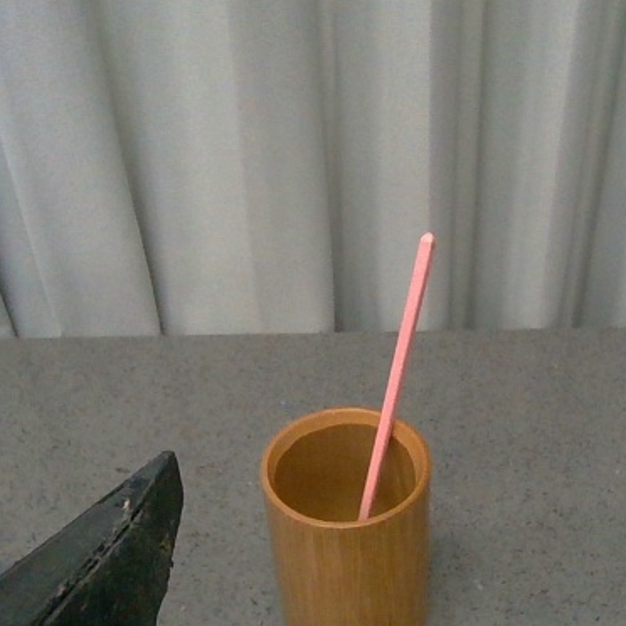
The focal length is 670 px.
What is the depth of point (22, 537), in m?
0.44
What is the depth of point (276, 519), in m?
0.30
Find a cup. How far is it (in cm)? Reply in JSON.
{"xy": [349, 576], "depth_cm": 29.9}
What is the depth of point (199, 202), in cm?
59.6
